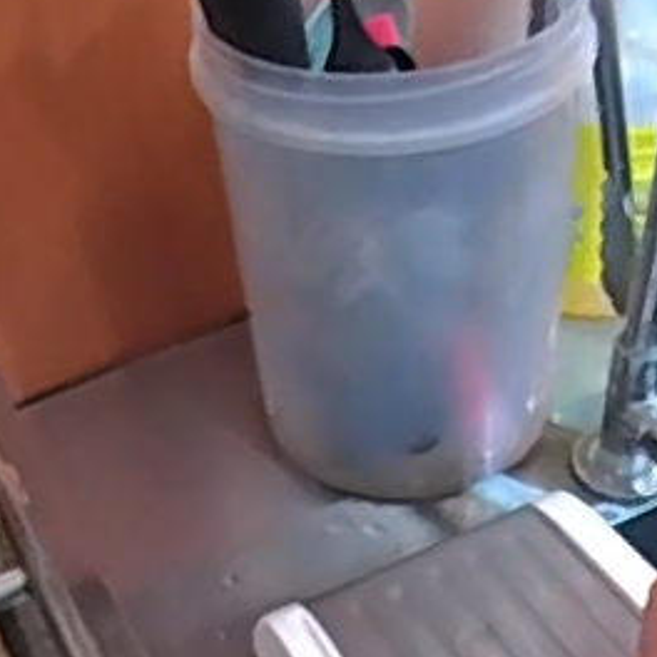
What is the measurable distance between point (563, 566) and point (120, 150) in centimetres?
29.2

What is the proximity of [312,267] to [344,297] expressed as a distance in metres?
0.021

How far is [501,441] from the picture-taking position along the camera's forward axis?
676 millimetres

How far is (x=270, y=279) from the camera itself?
1.991 feet

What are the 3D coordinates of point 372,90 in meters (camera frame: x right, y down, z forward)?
(0.016, -0.087, 0.517)

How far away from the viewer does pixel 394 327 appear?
610 millimetres

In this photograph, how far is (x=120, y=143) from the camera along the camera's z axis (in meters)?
0.677

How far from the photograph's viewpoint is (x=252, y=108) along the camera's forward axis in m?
0.536

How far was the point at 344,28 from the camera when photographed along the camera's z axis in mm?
567

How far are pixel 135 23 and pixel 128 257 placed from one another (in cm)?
12.9

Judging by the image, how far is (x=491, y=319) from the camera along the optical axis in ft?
2.069

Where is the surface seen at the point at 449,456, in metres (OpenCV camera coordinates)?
(0.057, 0.060, 0.662)

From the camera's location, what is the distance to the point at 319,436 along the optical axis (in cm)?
66.1

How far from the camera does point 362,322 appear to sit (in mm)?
608

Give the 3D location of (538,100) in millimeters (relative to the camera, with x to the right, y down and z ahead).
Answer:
(81, -88, 548)

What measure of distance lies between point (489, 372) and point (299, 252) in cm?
12.1

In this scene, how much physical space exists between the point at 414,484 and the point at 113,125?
0.735 feet
